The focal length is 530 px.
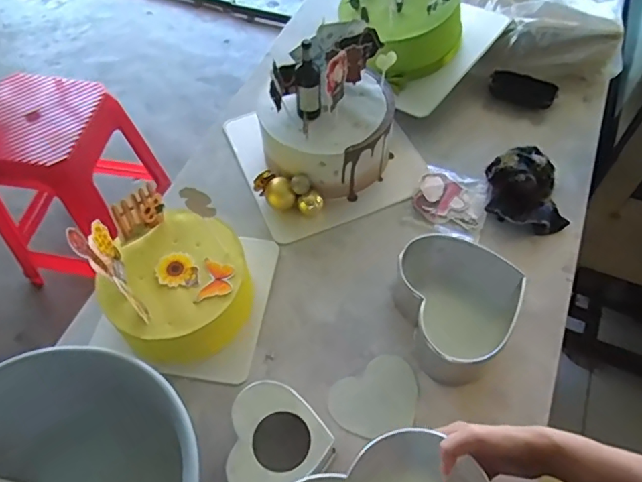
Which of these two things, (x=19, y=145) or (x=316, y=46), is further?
(x=19, y=145)

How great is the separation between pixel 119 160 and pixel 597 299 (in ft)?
4.475

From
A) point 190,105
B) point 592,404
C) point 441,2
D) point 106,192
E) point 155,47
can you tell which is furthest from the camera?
point 155,47

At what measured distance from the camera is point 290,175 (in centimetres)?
76.7

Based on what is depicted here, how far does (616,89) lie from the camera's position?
2.950 ft

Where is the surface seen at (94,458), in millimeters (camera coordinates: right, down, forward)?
(-257, 247, 598)

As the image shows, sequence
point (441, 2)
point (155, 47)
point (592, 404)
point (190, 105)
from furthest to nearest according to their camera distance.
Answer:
point (155, 47) → point (190, 105) → point (592, 404) → point (441, 2)

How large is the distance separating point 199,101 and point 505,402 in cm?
149.7

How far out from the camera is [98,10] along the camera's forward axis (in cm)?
214.9

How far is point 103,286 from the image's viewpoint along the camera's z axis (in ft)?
1.991

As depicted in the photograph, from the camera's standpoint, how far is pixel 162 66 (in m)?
1.962

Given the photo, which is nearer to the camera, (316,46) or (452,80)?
(316,46)

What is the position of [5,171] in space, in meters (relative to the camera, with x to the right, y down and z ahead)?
(-0.669, -0.146, 1.119)

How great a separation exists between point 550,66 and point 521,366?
20.47 inches

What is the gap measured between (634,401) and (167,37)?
6.316ft

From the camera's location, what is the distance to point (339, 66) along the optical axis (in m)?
0.676

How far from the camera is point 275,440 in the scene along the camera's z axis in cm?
53.5

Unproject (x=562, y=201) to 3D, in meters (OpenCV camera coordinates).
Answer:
(0.357, -0.058, 0.775)

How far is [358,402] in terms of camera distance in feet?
2.077

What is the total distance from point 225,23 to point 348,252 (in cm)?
162.5

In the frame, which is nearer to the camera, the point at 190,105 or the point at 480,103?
the point at 480,103

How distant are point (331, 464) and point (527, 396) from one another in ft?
0.794

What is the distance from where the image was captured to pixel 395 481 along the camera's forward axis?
1.725 feet
